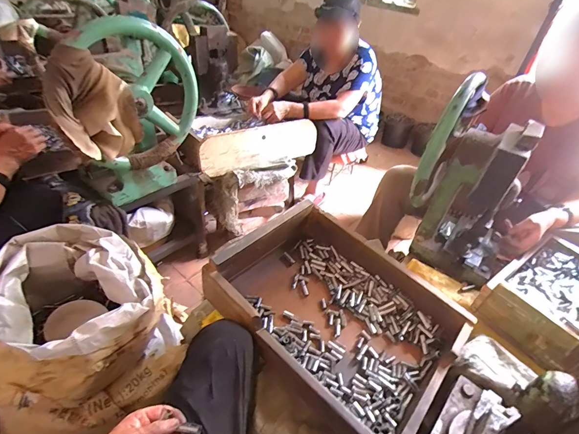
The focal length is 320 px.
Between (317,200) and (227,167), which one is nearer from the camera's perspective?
(227,167)

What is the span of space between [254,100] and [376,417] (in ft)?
4.66

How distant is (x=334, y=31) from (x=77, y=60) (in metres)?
1.26

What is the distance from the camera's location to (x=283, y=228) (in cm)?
77.2

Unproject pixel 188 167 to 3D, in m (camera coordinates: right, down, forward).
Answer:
(-0.350, -0.173, 1.126)

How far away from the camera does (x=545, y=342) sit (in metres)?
0.68

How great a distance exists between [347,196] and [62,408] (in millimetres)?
1710

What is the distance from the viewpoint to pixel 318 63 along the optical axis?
5.648 ft

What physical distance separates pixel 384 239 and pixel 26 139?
3.960 feet

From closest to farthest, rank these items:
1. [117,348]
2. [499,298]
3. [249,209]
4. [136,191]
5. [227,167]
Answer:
[117,348]
[499,298]
[136,191]
[227,167]
[249,209]

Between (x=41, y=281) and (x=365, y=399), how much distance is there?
852mm

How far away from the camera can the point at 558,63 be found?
1.57m

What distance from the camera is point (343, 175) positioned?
84.88 inches

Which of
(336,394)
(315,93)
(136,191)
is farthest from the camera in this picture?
(315,93)

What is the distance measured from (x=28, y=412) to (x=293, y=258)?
63.5 cm

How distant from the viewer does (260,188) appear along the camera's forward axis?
130.3cm

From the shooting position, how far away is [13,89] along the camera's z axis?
4.644 feet

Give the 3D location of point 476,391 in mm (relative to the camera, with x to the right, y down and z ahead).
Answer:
(353, 329, 594)

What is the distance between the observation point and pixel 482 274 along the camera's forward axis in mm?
871

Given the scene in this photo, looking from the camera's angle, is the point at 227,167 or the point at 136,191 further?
the point at 227,167

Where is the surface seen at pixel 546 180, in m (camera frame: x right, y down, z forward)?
(0.841, -0.118, 1.030)

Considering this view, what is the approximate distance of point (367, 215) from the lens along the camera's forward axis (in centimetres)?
126.7
